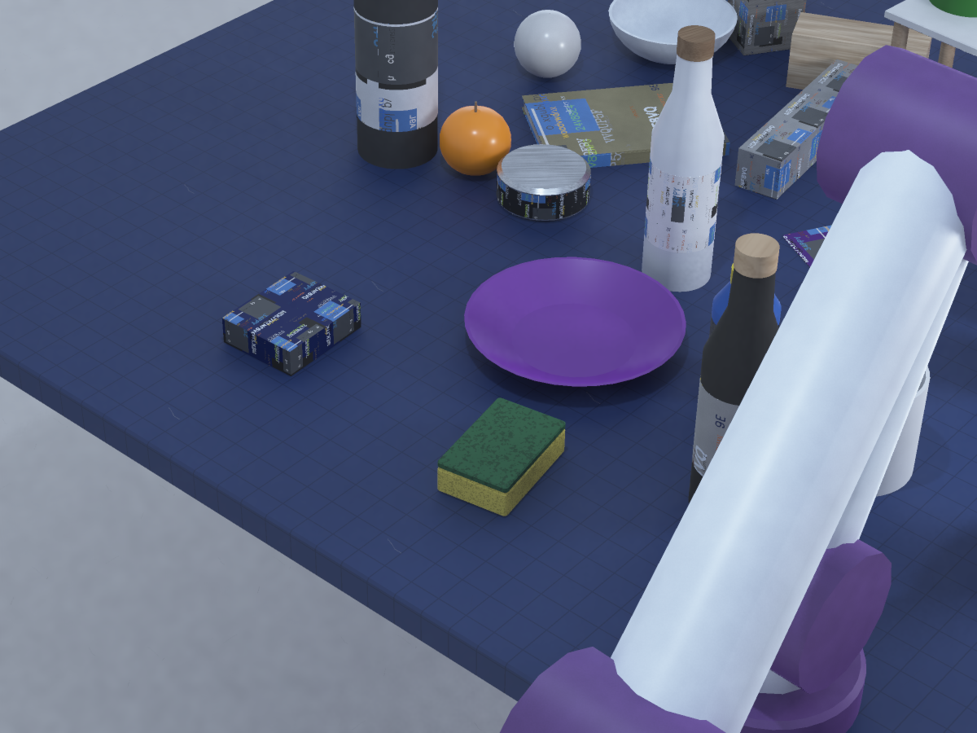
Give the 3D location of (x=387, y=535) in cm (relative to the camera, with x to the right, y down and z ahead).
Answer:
(-7.4, 12.4, 150.3)

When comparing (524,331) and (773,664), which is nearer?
(773,664)

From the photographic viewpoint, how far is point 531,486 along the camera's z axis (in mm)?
1544

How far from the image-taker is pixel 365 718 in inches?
96.33

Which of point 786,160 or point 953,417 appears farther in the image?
point 786,160

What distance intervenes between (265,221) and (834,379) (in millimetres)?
831

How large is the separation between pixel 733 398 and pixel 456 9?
856 millimetres

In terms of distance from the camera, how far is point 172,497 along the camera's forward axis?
108.80 inches

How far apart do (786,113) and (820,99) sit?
44 millimetres

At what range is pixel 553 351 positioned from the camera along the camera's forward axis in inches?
66.16

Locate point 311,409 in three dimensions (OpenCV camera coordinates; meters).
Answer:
(-0.140, 0.034, 1.621)

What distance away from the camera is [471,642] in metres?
1.417

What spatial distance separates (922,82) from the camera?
3.955 feet

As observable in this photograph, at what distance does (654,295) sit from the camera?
1.719 meters

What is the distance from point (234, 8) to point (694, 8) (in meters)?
1.928

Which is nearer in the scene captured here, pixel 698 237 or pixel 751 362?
pixel 751 362

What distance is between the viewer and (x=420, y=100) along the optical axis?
187.6cm
